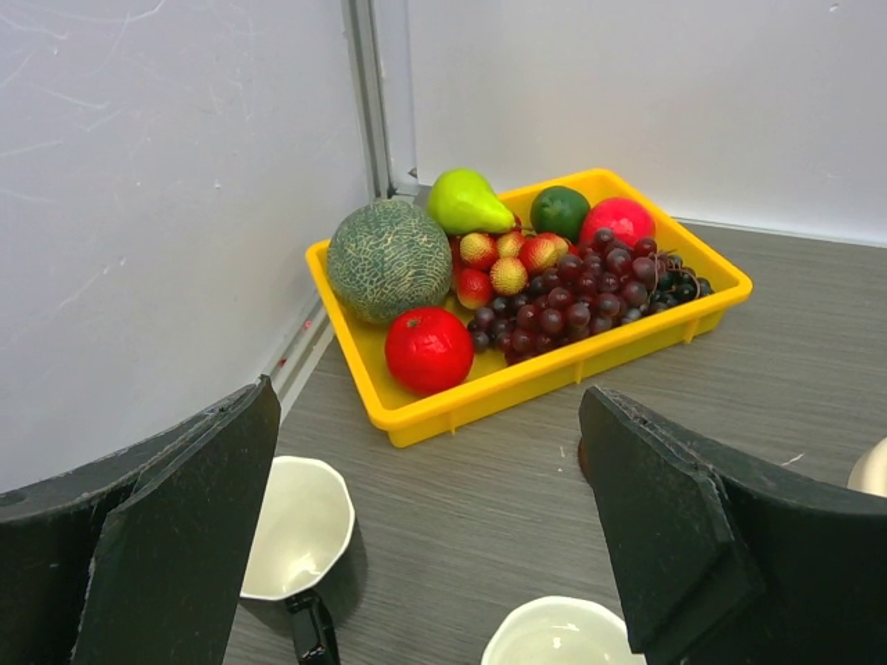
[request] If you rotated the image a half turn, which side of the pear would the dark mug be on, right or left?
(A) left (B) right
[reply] B
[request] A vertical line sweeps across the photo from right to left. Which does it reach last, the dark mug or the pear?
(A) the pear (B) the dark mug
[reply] B
